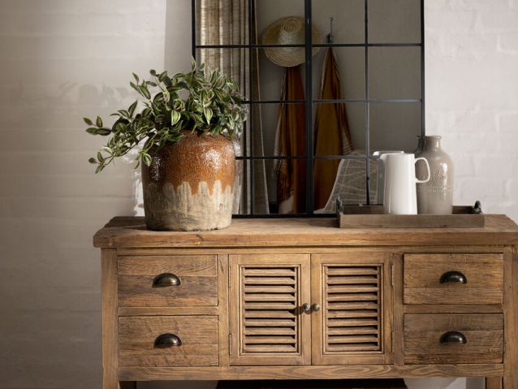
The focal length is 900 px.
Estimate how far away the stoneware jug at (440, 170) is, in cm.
323.2
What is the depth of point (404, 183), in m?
3.20
